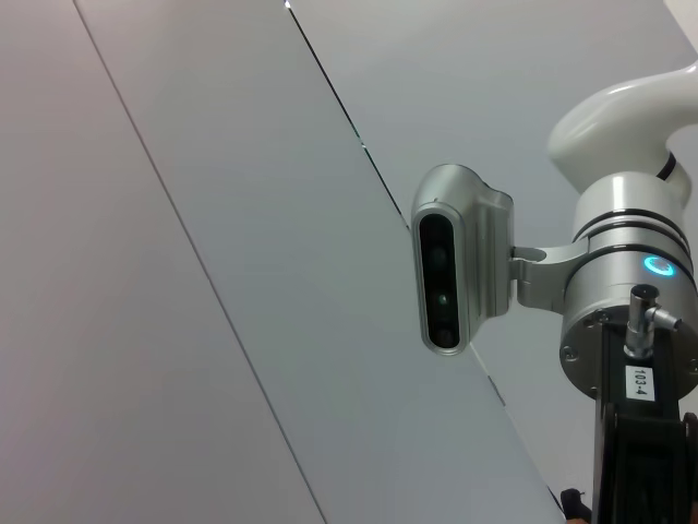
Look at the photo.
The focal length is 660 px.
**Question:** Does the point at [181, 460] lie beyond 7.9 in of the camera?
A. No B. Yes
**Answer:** B

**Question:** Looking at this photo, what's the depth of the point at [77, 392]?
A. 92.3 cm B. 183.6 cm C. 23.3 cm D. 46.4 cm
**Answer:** D

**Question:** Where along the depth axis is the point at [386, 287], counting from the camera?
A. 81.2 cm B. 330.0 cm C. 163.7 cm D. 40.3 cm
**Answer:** A

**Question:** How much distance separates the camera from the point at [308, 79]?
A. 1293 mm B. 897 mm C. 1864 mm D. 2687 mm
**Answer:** B

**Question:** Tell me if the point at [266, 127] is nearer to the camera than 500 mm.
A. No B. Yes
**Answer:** A

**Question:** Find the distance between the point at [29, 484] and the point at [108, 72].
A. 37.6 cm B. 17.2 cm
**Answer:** A

